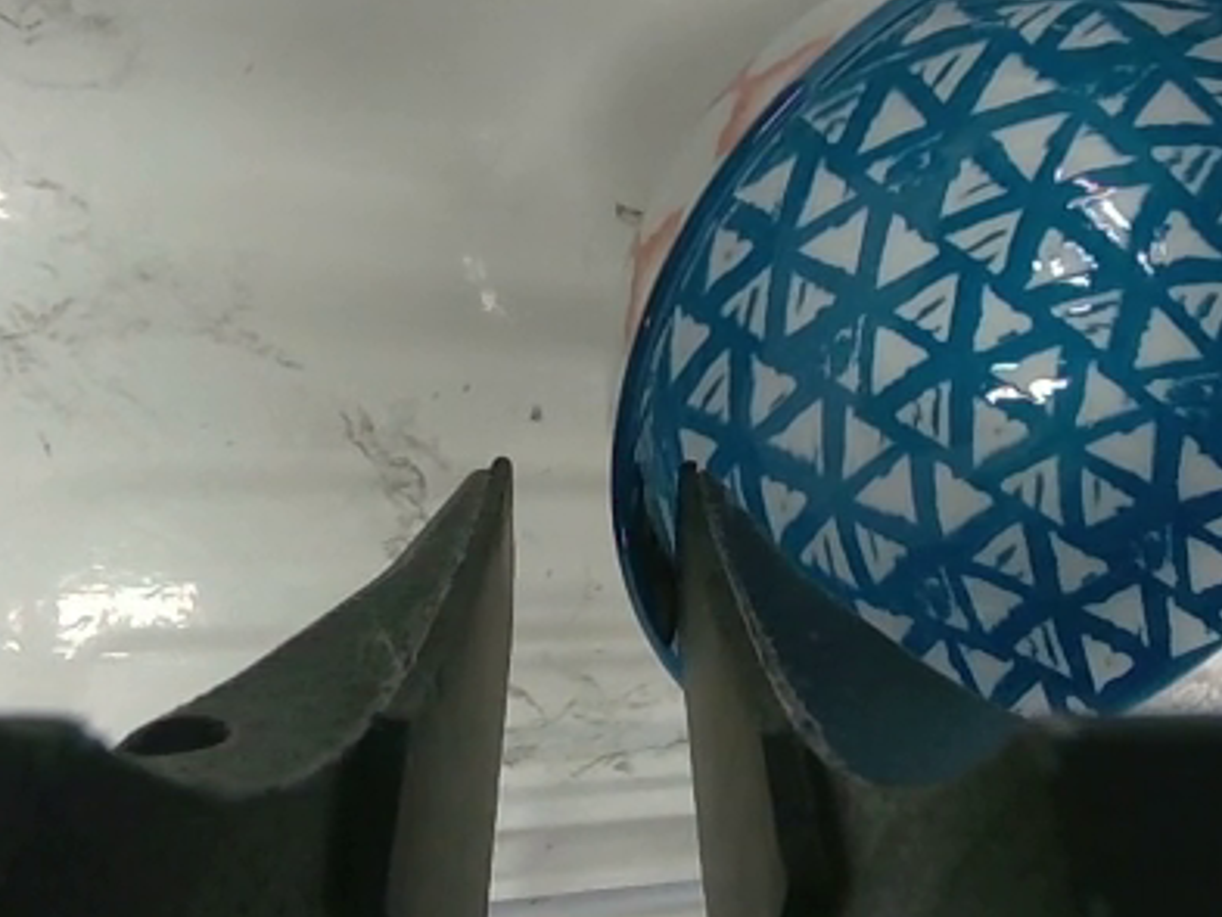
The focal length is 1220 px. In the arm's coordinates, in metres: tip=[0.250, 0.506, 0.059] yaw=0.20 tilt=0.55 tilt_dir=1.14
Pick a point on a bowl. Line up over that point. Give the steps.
Bowl: pixel (1043, 268)
Where the gripper would land: (496, 356)
Error right in the picture ≈ 0.086 m
Error up in the picture ≈ 0.008 m
Picture right, in the arm's axes = (cos(yaw), sin(yaw)) = (cos(0.20), sin(0.20)) = (0.980, 0.199)
Picture up, in the arm's axes = (-sin(yaw), cos(yaw)) = (-0.199, 0.980)
Move = error right · picture right + error up · picture up = 0.086 · (0.980, 0.199) + 0.008 · (-0.199, 0.980) = (0.083, 0.025) m
New position = tip + move = (0.250, 0.506) + (0.083, 0.025) = (0.333, 0.531) m
Length of the move = √(0.083² + 0.025²) = 0.087 m
Lined up before the move (within 0.02 m)? 0.087 ≥ 0.02, so no
